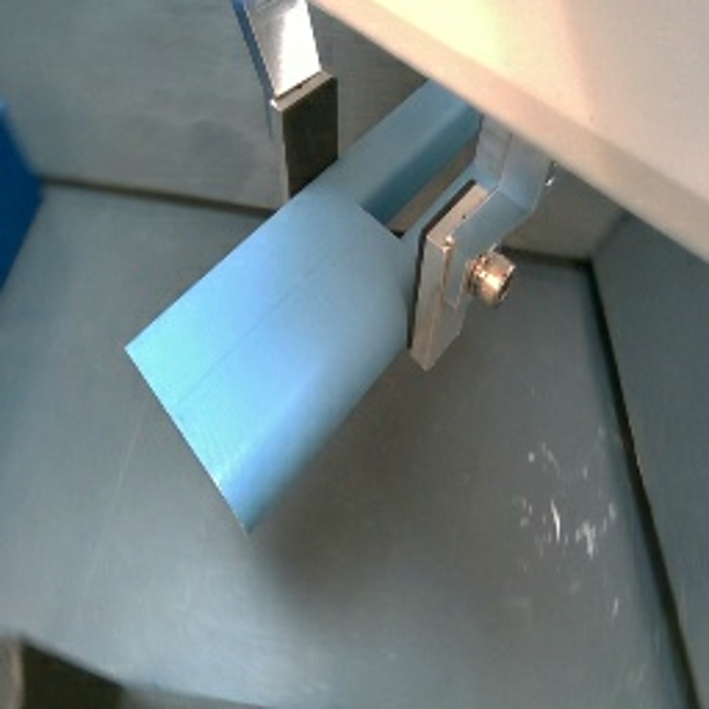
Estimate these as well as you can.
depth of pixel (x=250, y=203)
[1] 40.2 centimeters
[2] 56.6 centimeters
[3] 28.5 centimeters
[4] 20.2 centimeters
3
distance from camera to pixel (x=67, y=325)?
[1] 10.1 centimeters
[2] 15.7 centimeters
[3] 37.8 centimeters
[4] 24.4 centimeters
4
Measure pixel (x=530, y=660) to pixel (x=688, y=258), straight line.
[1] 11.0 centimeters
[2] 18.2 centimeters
2
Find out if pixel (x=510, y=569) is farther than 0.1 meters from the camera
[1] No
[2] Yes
2
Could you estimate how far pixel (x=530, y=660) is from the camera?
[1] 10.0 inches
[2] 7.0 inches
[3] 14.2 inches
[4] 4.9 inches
2
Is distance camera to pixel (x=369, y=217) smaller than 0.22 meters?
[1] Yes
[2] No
1
